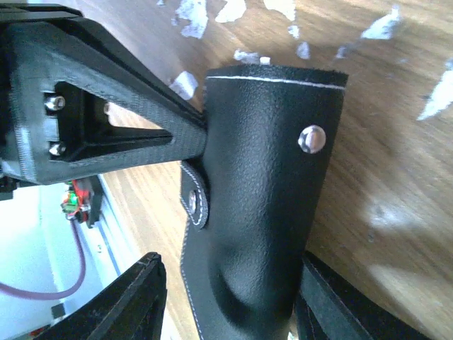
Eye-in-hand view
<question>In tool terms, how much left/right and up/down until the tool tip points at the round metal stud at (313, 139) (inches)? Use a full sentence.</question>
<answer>In the plane perpendicular to the gripper's axis, the tool must move to align with the round metal stud at (313, 139) by 1 inch to the right and 2 inches up.</answer>
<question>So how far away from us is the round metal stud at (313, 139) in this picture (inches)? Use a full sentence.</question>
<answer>In this image, the depth of the round metal stud at (313, 139) is roughly 3 inches.</answer>
